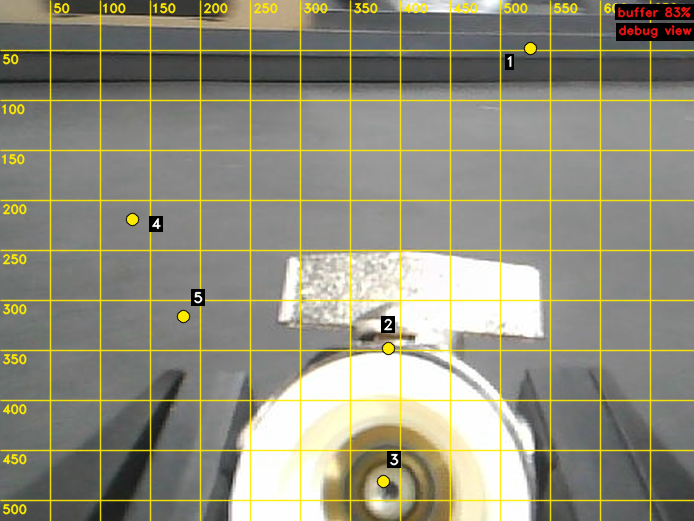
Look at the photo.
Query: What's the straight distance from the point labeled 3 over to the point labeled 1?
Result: 116.3 cm.
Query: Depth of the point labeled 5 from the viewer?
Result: 60.8 cm.
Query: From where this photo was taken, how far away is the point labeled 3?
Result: 10.7 cm.
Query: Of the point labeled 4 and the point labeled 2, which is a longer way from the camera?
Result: The point labeled 4.
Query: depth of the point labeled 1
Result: 117.3 cm.
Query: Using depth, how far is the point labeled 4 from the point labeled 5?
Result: 16.6 cm.
